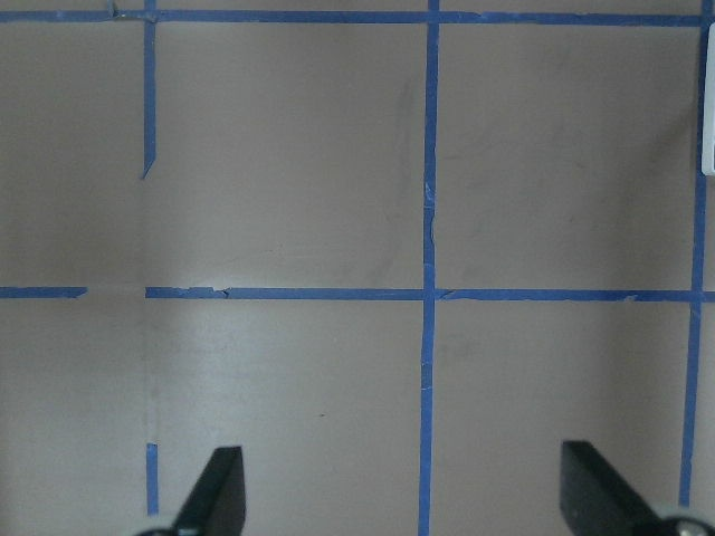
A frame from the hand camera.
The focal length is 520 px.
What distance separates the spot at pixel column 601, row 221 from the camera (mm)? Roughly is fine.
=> Estimated at 454mm.
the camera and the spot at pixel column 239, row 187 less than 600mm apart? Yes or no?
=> Yes.
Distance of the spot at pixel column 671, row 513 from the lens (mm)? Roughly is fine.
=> About 470mm.
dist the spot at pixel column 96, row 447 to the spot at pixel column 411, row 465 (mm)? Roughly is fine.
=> It comes to 284mm.
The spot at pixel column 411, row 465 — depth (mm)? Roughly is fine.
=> It's 468mm away.
